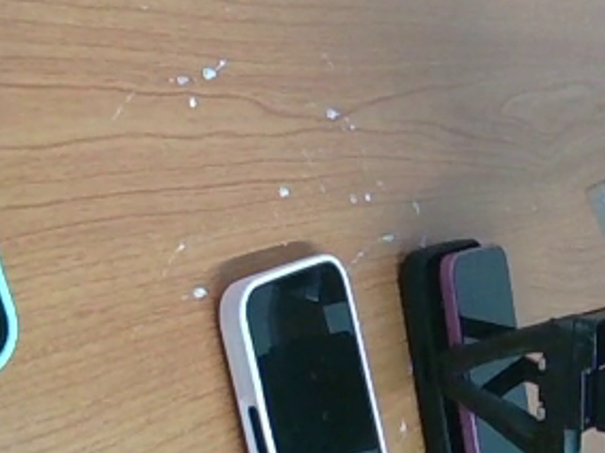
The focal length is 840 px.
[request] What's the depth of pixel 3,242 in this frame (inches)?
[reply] 9.3 in
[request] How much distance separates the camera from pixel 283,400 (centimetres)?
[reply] 31.3 cm
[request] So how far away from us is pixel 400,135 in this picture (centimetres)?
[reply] 43.6 cm
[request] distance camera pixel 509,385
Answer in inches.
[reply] 16.7 in
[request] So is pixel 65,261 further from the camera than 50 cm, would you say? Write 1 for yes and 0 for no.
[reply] 0
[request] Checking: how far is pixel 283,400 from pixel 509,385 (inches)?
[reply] 6.1 in
